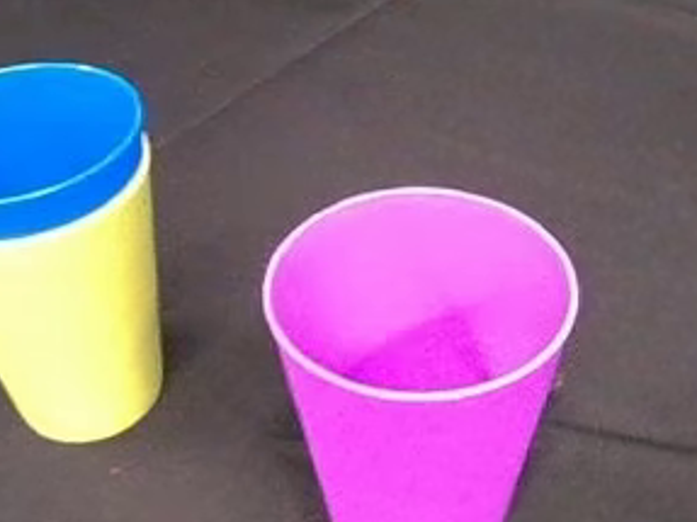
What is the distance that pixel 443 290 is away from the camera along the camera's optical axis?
0.767 ft

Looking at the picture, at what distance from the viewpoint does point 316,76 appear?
0.428 metres

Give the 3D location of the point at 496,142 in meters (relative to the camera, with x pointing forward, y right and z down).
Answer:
(0.384, 0.058, -0.046)

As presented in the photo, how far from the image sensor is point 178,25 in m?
0.472

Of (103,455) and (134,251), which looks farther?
(103,455)

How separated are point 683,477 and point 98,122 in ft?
0.596

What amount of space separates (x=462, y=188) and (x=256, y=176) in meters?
0.079

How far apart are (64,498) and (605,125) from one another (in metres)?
0.254

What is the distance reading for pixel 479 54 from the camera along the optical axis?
437 mm

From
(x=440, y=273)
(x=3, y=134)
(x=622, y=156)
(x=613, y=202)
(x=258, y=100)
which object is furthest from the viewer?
(x=258, y=100)

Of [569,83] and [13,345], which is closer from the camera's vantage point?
[13,345]

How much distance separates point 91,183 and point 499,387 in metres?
0.102

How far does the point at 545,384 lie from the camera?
0.625 ft

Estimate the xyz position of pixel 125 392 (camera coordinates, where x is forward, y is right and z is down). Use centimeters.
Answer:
(26.4, -6.3, 3.7)

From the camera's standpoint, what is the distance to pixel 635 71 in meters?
0.420

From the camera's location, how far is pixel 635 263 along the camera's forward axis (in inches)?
12.82

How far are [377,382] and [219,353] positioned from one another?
66 mm

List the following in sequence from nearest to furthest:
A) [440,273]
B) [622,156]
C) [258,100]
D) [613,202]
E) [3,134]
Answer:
[440,273], [3,134], [613,202], [622,156], [258,100]

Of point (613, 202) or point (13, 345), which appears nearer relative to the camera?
point (13, 345)

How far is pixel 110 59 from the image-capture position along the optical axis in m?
0.449

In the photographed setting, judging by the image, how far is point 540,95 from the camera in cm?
40.8

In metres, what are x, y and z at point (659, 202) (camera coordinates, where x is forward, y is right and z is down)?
(0.350, 0.110, -0.020)

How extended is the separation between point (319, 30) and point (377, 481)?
0.305m
